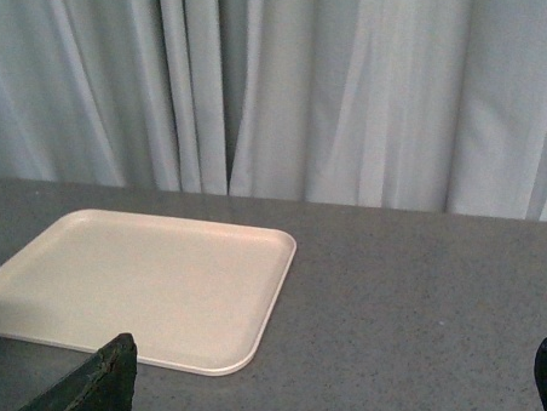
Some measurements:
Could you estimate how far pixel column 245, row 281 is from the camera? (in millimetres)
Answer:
It's roughly 512 millimetres from the lens.
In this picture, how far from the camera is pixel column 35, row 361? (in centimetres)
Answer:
Looks like 42.4 centimetres.
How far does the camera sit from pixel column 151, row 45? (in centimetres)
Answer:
The depth is 60.7 centimetres.
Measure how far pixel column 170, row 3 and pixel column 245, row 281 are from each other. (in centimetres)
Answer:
About 32.8 centimetres, straight-line.
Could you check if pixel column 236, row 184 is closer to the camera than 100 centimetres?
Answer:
Yes
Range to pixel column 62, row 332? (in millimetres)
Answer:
Estimated at 453 millimetres.
